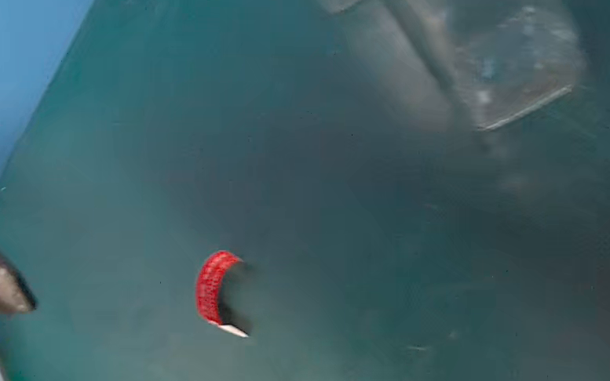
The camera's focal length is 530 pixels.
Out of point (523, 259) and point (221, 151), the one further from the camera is point (221, 151).
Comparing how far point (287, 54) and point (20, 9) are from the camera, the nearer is point (287, 54).
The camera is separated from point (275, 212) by thirty-five centimetres.
